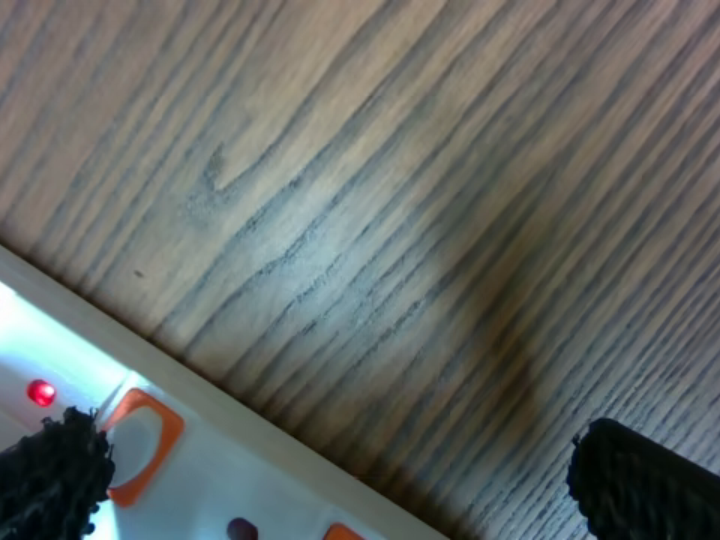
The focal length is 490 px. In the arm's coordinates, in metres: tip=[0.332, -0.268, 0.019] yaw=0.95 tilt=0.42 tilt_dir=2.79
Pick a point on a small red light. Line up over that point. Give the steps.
Small red light: pixel (42, 392)
Going straight down, the gripper lands at: (362, 404)
Offset right in the image ≈ -0.069 m
Offset up in the image ≈ 0.007 m
Image right, in the arm's axes = (cos(yaw), sin(yaw)) = (cos(0.95), sin(0.95)) = (0.582, 0.813)
Image up, in the arm's axes = (-sin(yaw), cos(yaw)) = (-0.813, 0.582)
Move = offset right × image right + offset up × image up = -0.069 × (0.582, 0.813) + 0.007 × (-0.813, 0.582) = (-0.046, -0.052) m
Goal = tip + move = (0.332, -0.268) + (-0.046, -0.052) = (0.286, -0.320) m
Distance to move = √((-0.046)² + (-0.052)²) = 0.069 m
Lined up before the move (within 0.02 m)? 0.069 ≥ 0.02, so no
